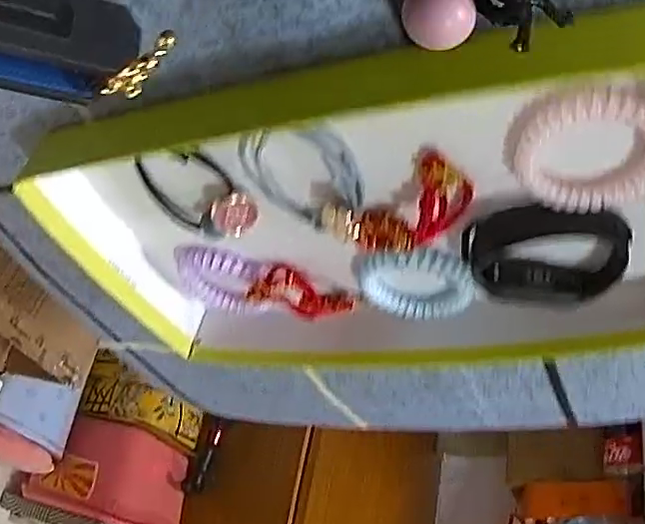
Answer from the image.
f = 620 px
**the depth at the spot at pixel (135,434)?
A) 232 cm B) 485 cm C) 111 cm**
C) 111 cm

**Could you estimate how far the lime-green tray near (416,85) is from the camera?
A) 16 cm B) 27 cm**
A) 16 cm

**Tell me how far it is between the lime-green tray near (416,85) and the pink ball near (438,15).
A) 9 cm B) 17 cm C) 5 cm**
C) 5 cm

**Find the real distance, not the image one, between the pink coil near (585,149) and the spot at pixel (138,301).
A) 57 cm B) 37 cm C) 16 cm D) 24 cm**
D) 24 cm

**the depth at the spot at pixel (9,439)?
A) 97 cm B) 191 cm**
A) 97 cm

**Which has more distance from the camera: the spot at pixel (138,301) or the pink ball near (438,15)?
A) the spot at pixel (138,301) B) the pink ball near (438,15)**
A) the spot at pixel (138,301)

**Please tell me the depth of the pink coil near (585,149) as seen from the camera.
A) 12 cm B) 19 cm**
B) 19 cm

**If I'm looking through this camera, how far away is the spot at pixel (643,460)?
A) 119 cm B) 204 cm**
A) 119 cm

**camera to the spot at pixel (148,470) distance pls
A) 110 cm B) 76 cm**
A) 110 cm

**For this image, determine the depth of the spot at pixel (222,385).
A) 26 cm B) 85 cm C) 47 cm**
C) 47 cm

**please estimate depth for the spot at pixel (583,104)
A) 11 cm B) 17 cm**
B) 17 cm

